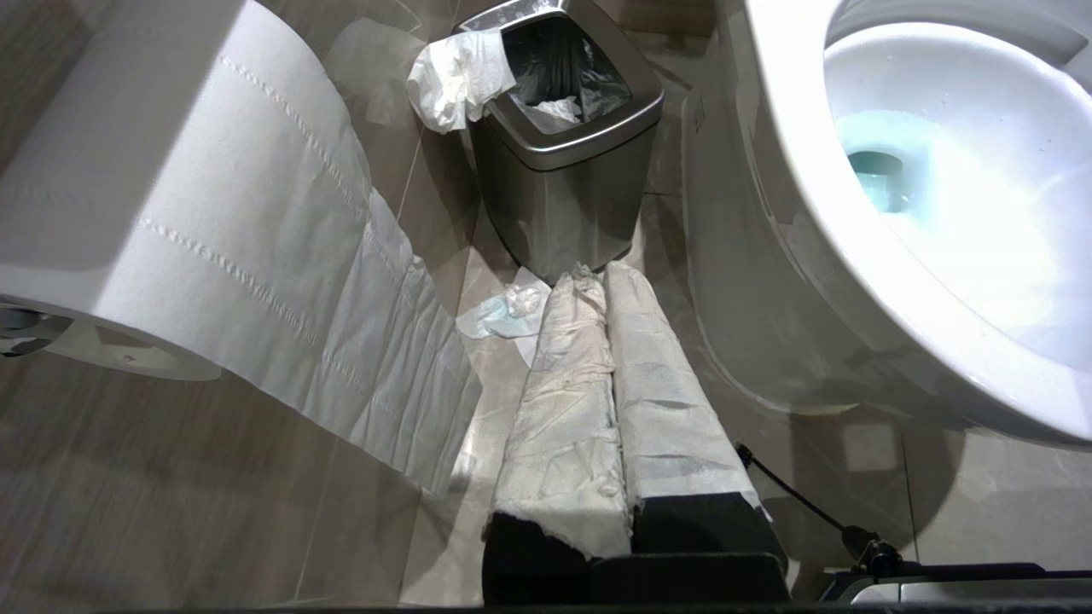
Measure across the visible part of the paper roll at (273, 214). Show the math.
Physical size ≈ 9.6 cm
Endpoints: (207, 368), (331, 84)
Size in pixels = √((331 − 207)² + (368 − 84)²) = 310 px
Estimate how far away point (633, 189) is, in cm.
65.2
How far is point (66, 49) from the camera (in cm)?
20.1
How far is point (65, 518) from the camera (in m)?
0.225
